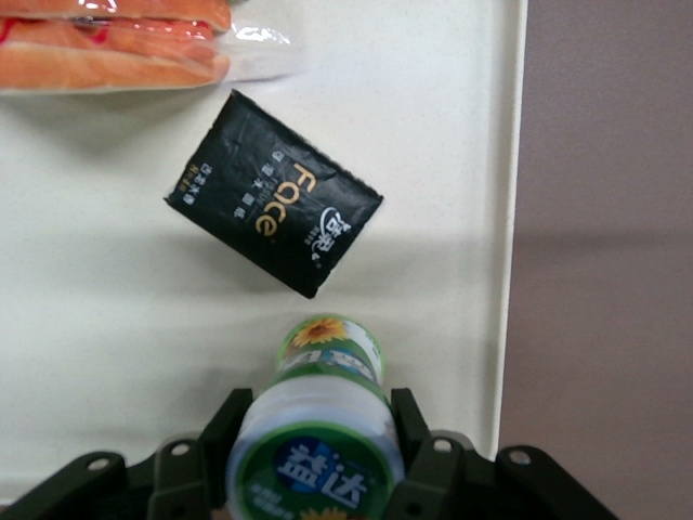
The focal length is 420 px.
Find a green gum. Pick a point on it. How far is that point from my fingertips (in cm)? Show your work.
Where the fingertips would meet: at (325, 404), depth ~ 15.5 cm
Green gum: at (319, 428), depth ~ 11.2 cm
Forward = object depth - fingertip depth = 11.2 - 15.5 = -4.3 cm
Right of the fingertips ~ 0.1 cm
Down from the fingertips ~ -0.8 cm
Total distance = sqrt(forward**2 + right**2 + down**2) = sqrt((-4.3)**2 + 0.1**2 + (-0.8)**2) = 4.4 cm
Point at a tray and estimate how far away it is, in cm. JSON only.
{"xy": [109, 359], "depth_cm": 21.0}
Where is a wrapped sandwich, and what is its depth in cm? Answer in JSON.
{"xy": [109, 49], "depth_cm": 12.6}
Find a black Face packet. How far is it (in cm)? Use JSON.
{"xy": [273, 209], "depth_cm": 16.6}
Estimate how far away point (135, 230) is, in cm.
19.7
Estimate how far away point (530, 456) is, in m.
0.10
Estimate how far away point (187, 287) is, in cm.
20.2
